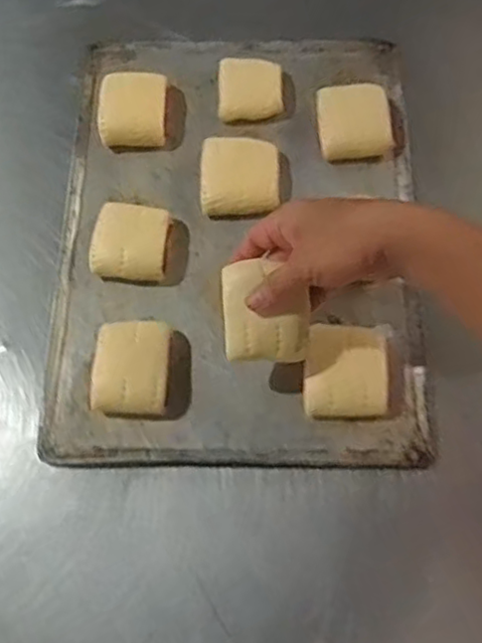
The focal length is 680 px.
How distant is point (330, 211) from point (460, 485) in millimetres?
254

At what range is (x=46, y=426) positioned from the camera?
0.572 meters

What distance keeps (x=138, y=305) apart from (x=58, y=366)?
8.9cm

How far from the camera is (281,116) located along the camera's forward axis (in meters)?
0.691

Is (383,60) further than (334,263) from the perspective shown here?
Yes

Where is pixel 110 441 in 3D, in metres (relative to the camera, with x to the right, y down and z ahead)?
(-0.109, 0.101, 0.567)

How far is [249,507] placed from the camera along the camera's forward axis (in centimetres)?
54.7

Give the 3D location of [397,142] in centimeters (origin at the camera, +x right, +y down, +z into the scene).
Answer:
(15.2, -17.4, 66.6)

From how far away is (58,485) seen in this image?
559 mm

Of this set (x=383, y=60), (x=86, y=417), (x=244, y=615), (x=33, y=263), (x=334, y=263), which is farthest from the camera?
(x=383, y=60)

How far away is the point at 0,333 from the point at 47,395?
77 mm

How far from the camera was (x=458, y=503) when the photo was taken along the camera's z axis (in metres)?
0.548

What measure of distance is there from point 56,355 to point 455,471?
35.6 cm

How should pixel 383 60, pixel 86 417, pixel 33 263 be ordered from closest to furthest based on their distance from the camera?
pixel 86 417, pixel 33 263, pixel 383 60

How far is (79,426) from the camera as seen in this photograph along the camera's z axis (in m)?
0.572

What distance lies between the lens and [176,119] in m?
0.696

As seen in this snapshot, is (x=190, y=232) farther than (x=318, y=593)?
Yes

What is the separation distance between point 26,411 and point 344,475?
0.275 metres

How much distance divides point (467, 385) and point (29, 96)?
52.7 centimetres

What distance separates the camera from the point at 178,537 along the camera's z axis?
21.36 inches

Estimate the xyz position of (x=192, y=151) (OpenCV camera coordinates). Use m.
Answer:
(-0.049, -0.170, 0.683)

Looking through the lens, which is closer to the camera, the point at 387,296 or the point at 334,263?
the point at 334,263

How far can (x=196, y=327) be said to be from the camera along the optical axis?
61.2 cm
